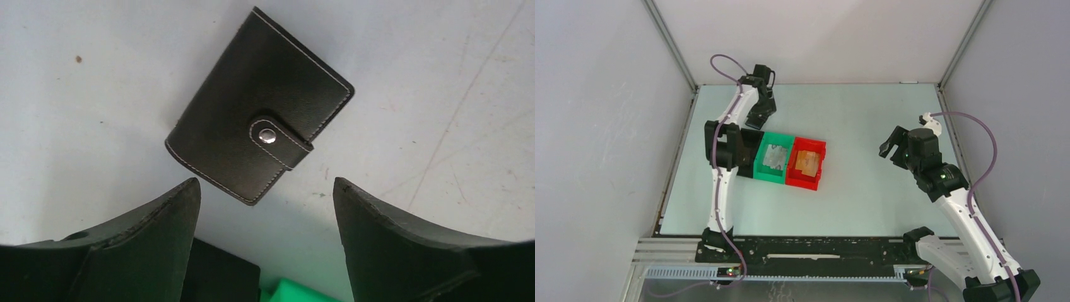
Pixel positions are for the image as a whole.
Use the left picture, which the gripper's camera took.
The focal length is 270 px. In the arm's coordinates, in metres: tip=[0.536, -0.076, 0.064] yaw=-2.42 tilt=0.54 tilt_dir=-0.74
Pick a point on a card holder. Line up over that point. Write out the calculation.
Card holder: at (259, 107)
Spot straight below the gripper: (268, 166)
Offset right in the picture: about -0.006 m
Offset up in the picture: about 0.039 m
Picture right, in the arm's axes = (cos(yaw), sin(yaw)) = (cos(-2.42), sin(-2.42)) = (-0.751, -0.661)
Picture up, in the arm's axes = (-sin(yaw), cos(yaw)) = (0.661, -0.751)
Move = offset right * picture right + offset up * picture up = -0.006 * (-0.751, -0.661) + 0.039 * (0.661, -0.751) = (0.030, -0.025) m
Target = tip + move = (0.536, -0.076) + (0.030, -0.025) = (0.566, -0.101) m
Length of the move = sqrt(0.030^2 + (-0.025)^2) = 0.039 m
Lined up already (within 0.02 m)? 0.039 >= 0.02, so no
